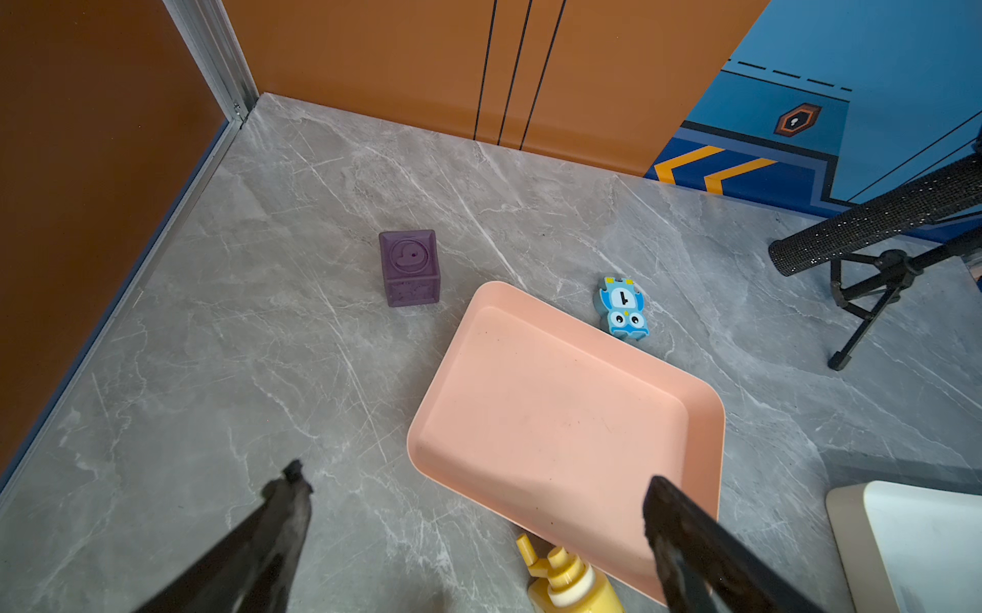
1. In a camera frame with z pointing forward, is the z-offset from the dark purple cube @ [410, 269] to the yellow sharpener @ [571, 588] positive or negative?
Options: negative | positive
negative
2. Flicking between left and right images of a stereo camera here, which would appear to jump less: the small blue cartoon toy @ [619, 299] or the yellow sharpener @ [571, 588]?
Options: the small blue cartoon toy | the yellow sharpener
the small blue cartoon toy
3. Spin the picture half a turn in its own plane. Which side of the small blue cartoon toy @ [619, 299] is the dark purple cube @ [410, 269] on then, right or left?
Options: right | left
right
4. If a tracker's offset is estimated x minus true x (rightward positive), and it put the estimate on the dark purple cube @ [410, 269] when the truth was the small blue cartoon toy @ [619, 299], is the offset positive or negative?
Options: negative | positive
negative
